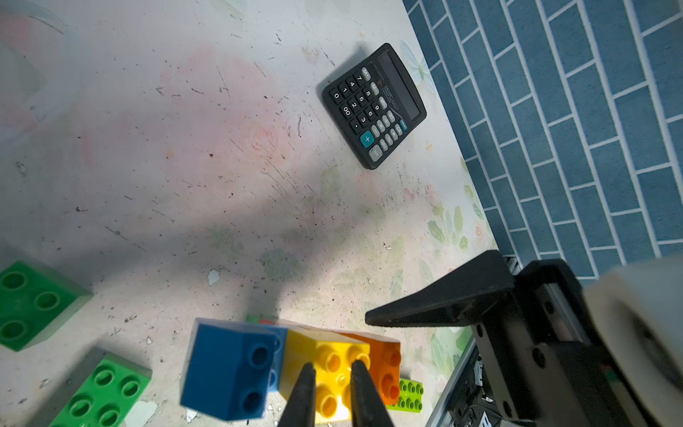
What's the distance to the spot at pixel (459, 180) from the camera position? Round it.
Answer: 50 cm
Is the spot at pixel (149, 188) more remote from the camera than the spot at pixel (270, 352)? Return a boolean.
Answer: true
Quick one: the spot at pixel (329, 262) or the spot at pixel (488, 54), which is farther out from the camera?
Answer: the spot at pixel (488, 54)
For this photo, is the spot at pixel (459, 394) or the spot at pixel (554, 238) closer to the camera?
Answer: the spot at pixel (459, 394)
